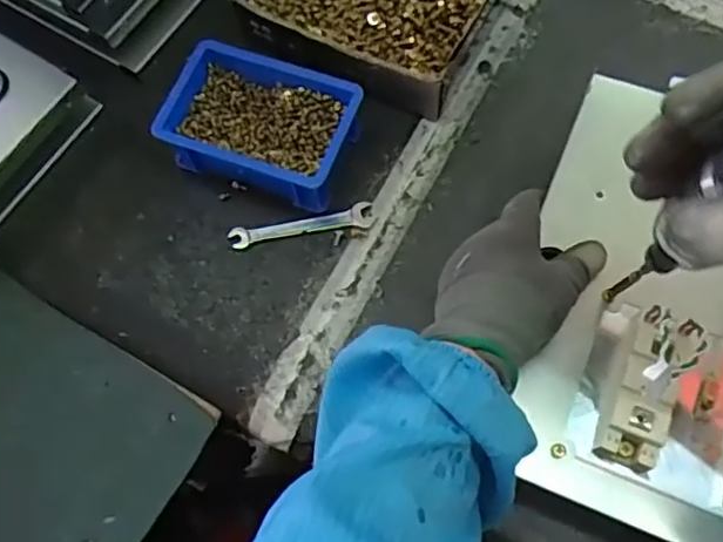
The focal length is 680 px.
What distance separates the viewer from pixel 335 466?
322 millimetres

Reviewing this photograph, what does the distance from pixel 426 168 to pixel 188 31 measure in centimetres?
27.1

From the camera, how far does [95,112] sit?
2.018 ft

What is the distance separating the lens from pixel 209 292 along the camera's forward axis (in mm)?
551

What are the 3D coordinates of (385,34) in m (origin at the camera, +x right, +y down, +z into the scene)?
(0.022, -0.211, 0.605)

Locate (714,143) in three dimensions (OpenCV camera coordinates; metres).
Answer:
(0.146, -0.053, 0.280)

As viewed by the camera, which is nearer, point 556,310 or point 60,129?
point 556,310

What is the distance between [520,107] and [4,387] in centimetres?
48.3

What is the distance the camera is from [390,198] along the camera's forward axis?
0.57 m

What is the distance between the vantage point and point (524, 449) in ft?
1.17

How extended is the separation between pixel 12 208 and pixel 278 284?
254 millimetres

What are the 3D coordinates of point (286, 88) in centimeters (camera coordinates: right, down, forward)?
(-6.3, -15.5, 57.9)

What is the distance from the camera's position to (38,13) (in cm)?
63.3

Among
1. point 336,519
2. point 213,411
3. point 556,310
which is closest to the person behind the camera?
point 336,519

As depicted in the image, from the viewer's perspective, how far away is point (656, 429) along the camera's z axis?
397mm

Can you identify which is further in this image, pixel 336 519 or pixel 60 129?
pixel 60 129

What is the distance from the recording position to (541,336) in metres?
0.40

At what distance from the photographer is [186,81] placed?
0.57 m

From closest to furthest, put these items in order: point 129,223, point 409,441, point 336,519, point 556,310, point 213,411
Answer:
point 336,519 < point 409,441 < point 556,310 < point 213,411 < point 129,223

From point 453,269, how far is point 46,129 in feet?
1.29

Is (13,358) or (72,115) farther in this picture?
(72,115)

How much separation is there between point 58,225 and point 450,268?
1.146 ft

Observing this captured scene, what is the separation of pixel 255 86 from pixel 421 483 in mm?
395
